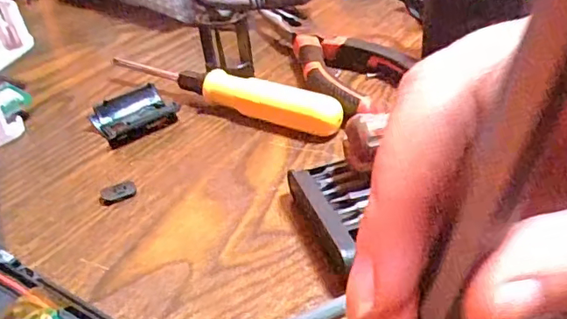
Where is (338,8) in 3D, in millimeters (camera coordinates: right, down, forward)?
(43, -117, 445)

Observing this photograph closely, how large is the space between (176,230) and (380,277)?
0.167 meters

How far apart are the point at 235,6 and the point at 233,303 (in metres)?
0.258

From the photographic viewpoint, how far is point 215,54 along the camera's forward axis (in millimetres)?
343

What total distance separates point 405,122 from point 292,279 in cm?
13.2

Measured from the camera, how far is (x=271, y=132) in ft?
1.009

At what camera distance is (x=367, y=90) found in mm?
342

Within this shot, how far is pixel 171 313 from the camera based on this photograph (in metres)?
0.213

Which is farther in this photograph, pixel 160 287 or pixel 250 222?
pixel 250 222

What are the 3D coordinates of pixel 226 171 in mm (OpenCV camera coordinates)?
(-28, 6, 281)

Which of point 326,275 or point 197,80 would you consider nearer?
point 326,275

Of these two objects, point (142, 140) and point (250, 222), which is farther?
point (142, 140)

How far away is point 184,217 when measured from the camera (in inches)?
10.10

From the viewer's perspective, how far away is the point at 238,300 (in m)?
0.216

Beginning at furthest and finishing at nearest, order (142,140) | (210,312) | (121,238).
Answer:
(142,140), (121,238), (210,312)

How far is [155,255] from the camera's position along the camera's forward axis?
23.8 cm

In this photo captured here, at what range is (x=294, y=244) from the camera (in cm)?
23.7

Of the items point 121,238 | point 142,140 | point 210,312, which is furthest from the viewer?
point 142,140

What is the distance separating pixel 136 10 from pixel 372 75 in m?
0.224

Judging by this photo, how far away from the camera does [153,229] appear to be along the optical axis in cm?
25.1

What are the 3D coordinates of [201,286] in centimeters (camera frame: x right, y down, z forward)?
(-3.2, 4.9, 22.3)

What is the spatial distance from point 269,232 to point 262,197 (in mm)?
24

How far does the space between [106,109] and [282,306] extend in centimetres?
17.0
